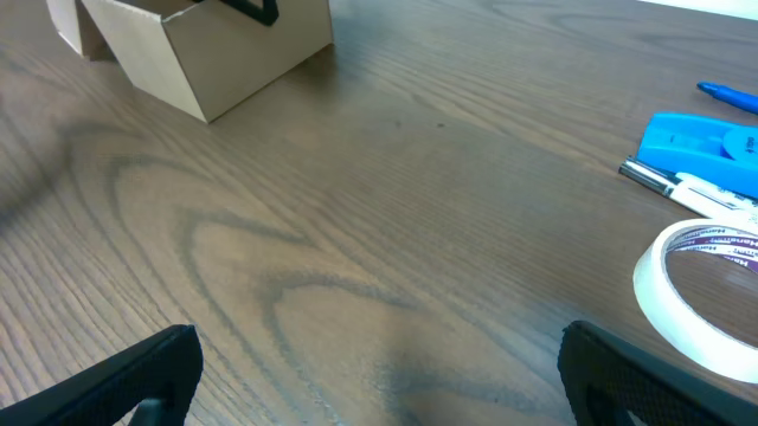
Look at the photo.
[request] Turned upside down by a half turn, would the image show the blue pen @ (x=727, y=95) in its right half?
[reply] No
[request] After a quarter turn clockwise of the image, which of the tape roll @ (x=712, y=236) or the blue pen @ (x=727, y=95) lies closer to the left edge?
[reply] The tape roll
